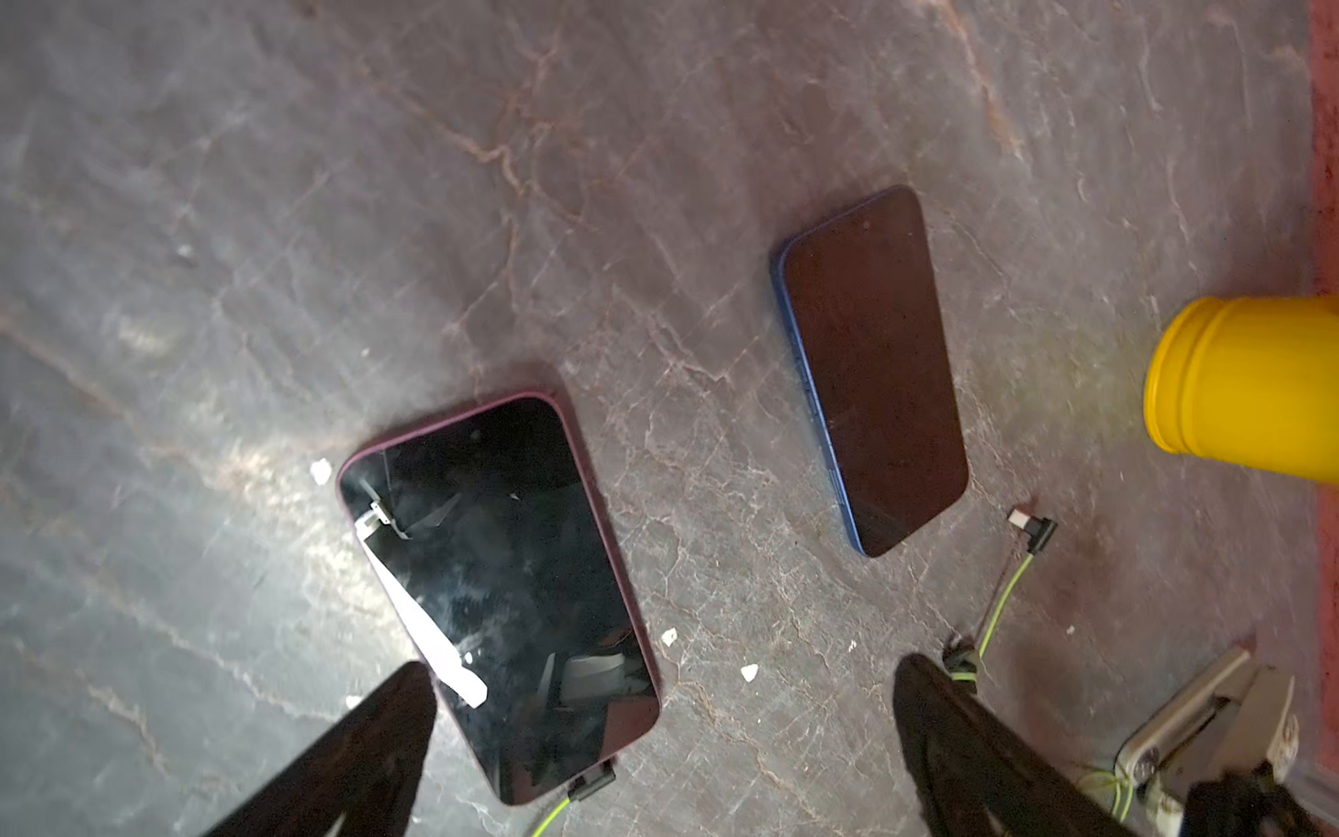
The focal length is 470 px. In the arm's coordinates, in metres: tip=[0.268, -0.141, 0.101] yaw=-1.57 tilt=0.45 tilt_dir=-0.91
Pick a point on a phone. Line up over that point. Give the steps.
Phone: pixel (481, 530)
Where the gripper would land: (584, 517)
Offset right in the picture ≈ -0.036 m
Offset up in the picture ≈ 0.000 m
Picture right, in the arm's axes = (cos(yaw), sin(yaw)) = (cos(-1.57), sin(-1.57)) = (0.001, -1.000)
Picture up, in the arm's axes = (-sin(yaw), cos(yaw)) = (1.000, 0.001)
Move = offset right × picture right + offset up × picture up = -0.036 × (0.001, -1.000) + 0.000 × (1.000, 0.001) = (0.000, 0.036) m
Goal = tip + move = (0.268, -0.141) + (0.000, 0.036) = (0.268, -0.105) m
Length of the move = √(0.000² + 0.036²) = 0.036 m
Already lined up (within 0.02 m)? 0.036 ≥ 0.02, so no
